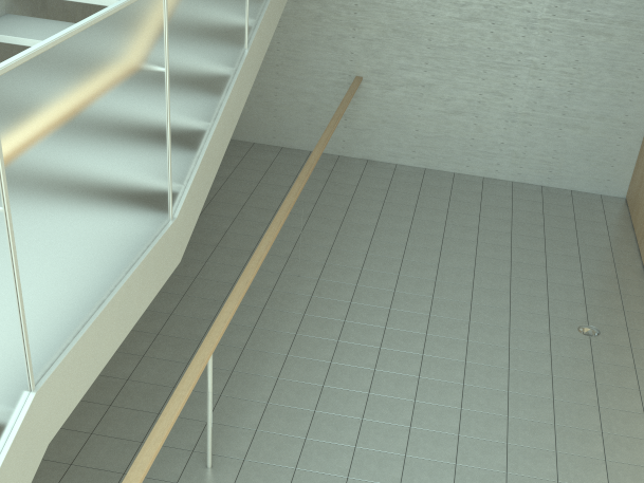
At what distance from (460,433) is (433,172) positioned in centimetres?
494

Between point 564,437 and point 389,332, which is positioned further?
point 389,332

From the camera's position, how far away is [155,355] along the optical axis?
21.0 feet

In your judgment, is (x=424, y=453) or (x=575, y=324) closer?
(x=424, y=453)

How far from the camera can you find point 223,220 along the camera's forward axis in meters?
8.65

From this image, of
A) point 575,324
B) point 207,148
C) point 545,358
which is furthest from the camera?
point 575,324

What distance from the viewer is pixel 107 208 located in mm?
3573

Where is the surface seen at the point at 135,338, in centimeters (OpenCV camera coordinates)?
(-135, 70, 658)

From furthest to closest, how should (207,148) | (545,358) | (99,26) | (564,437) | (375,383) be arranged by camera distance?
(545,358) → (375,383) → (564,437) → (207,148) → (99,26)

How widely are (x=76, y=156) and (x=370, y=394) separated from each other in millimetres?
3391

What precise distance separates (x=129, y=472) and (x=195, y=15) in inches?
82.3

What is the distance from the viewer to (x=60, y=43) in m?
3.06

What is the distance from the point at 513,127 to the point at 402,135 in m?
1.19

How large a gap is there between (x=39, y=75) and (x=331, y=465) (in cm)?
319

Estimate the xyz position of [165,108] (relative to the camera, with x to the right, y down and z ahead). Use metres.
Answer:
(-0.67, -0.55, 4.16)

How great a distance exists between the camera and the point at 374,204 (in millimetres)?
9331

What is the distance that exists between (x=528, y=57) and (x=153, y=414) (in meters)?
5.94

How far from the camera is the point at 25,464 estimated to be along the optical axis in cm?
297

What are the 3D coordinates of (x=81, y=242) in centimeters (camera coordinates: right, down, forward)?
(-86, 1, 335)

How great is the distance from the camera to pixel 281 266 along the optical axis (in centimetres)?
786

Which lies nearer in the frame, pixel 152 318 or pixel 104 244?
pixel 104 244

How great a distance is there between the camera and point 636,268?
846 centimetres

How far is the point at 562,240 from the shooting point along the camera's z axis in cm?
892
